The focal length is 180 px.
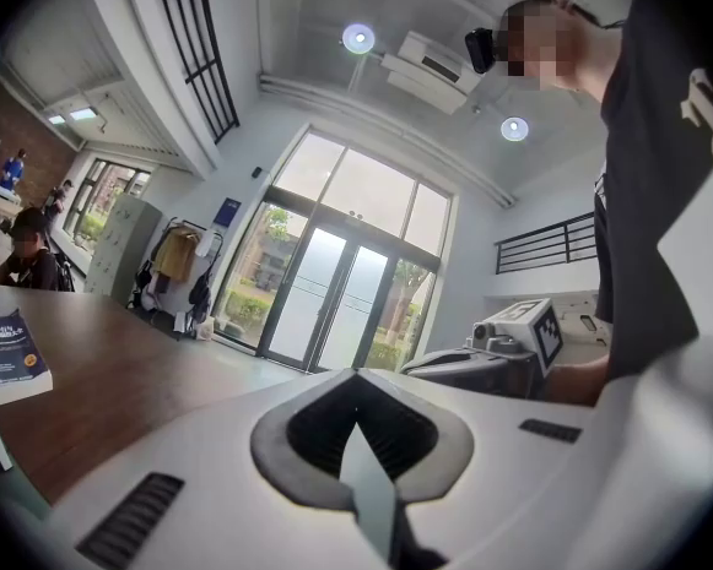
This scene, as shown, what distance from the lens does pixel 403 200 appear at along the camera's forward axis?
11.524 feet

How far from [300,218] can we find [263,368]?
2.419 m

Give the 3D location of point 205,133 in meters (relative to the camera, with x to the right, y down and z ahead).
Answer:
(-2.188, -2.189, 1.743)

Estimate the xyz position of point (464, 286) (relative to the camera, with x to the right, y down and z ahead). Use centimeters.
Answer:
(207.5, 3.7, 330.4)

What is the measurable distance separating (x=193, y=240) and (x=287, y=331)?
6.511ft

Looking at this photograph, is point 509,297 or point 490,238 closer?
point 509,297

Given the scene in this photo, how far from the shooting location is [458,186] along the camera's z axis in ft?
11.620

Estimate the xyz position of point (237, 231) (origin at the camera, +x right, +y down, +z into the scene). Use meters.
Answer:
(-1.800, -0.806, 2.455)

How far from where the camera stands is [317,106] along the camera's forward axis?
273.4 cm

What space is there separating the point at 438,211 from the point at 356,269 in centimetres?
230.8

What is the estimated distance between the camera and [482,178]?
10.648 ft

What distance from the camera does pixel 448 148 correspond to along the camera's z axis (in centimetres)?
309.3

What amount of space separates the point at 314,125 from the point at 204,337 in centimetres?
442.6

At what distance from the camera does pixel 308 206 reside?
3.013m

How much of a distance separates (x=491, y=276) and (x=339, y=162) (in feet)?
12.835

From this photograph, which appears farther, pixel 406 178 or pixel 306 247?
pixel 406 178

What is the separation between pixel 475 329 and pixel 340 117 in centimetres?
446.6

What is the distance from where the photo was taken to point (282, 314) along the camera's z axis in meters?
2.818

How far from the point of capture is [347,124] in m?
3.010

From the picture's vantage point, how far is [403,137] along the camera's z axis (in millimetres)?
3034
